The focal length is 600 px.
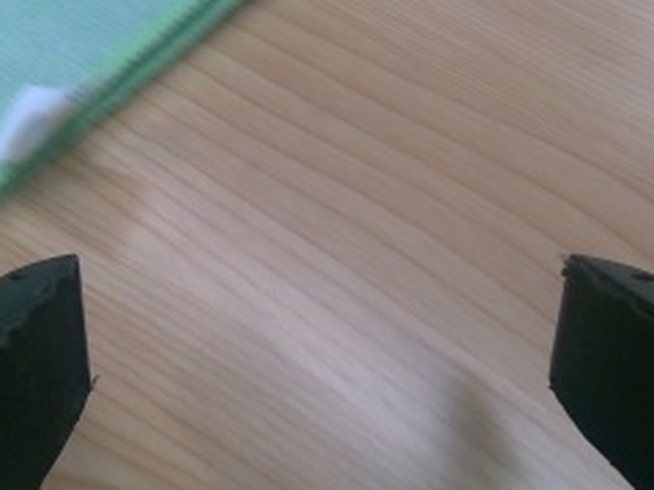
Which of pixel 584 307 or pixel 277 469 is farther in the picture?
pixel 277 469

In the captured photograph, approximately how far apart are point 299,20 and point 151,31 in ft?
0.140

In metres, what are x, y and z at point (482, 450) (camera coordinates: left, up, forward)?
(-0.031, -0.041, 0.121)

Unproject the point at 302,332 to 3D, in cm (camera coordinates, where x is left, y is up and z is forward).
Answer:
(0.6, -1.9, 12.9)

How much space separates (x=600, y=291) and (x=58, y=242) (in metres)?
0.112

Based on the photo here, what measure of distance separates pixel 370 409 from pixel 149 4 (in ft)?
0.431

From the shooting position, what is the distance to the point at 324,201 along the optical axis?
145 mm

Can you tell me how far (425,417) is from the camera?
12.3cm

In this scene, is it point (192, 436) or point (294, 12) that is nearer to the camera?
point (192, 436)

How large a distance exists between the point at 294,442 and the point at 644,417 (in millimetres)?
64

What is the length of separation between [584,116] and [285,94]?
79 mm

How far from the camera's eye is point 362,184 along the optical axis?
0.148 metres

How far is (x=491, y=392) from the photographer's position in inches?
4.98

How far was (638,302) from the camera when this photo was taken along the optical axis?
79 millimetres

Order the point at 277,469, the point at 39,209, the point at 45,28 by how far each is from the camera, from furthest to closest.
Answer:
the point at 45,28 → the point at 39,209 → the point at 277,469

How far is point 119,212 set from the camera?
13.9cm

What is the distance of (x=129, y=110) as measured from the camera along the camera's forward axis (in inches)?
6.05

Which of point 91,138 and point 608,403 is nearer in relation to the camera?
point 608,403

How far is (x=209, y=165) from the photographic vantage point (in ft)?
0.483

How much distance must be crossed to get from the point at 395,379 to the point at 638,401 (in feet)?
0.181

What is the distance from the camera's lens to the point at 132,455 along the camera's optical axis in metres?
0.114

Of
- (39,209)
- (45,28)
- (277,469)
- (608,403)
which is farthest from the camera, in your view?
(45,28)

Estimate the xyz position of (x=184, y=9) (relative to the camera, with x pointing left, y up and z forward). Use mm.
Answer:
(42, 69, 171)
